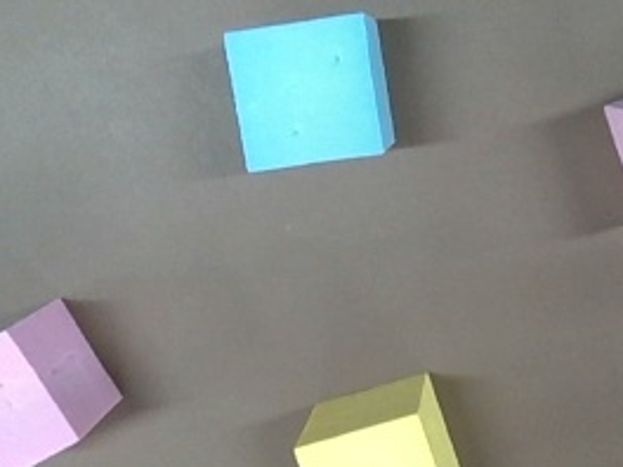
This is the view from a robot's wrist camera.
(1) How far away does the spot at pixel (428, 135) sit from the point where this was shot in centimetres?
Solution: About 45 cm
(2) The spot at pixel (591, 423) to the spot at pixel (175, 182), how far in centimetres?
Solution: About 25 cm
(3) distance camera the spot at pixel (175, 182)
(in centimetres)
Solution: About 48 cm
(4) distance camera the spot at pixel (591, 423)
(in centimetres)
Solution: About 46 cm
(5) How far is the spot at pixel (428, 135) located from the spot at pixel (168, 437) in centimetres?
Solution: About 21 cm
(6) What's the z-distance of the spot at pixel (133, 293) from the camera in centimetres?
Solution: About 49 cm
(7) In this picture, how far from the camera is the spot at pixel (168, 437) in centimetres?
Solution: About 50 cm
(8) From this vantage point, how far off is the spot at pixel (409, 166) in centimetres?
Solution: About 45 cm
